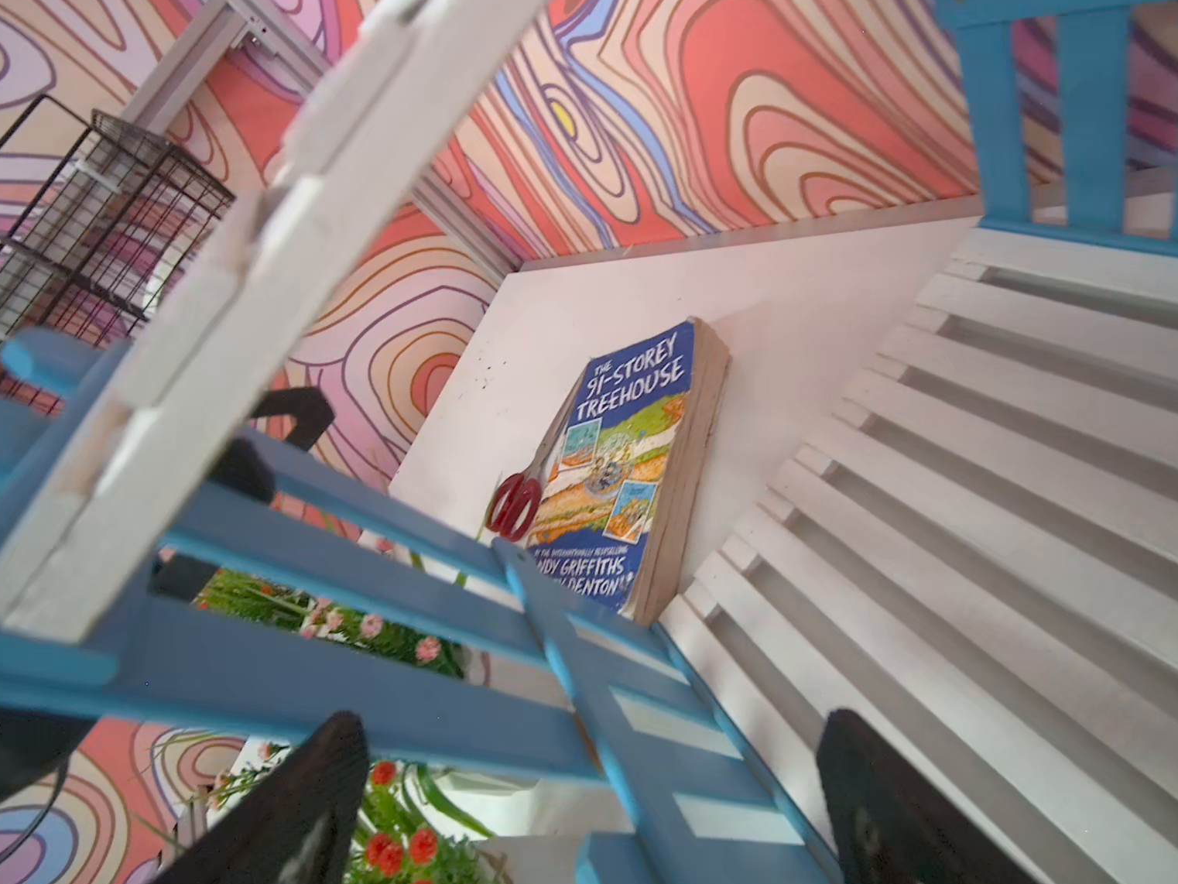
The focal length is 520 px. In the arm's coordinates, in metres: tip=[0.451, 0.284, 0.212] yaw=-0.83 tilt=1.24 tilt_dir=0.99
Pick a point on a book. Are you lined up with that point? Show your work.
Book: pixel (635, 422)
Going straight down, the gripper lands at: (869, 834)
Error right in the image ≈ -0.082 m
Error up in the image ≈ 0.230 m
Image right, in the arm's axes = (cos(yaw), sin(yaw)) = (cos(-0.83), sin(-0.83)) = (0.675, -0.738)
Image up, in the arm's axes = (-sin(yaw), cos(yaw)) = (0.738, 0.675)
Move = error right × image right + error up × image up = -0.082 × (0.675, -0.738) + 0.230 × (0.738, 0.675) = (0.114, 0.216) m
New position = tip + move = (0.451, 0.284) + (0.114, 0.216) = (0.565, 0.500) m
Distance to move = √(0.114² + 0.216²) = 0.244 m
Lined up (within 0.02 m)? 0.244 ≥ 0.02, so no
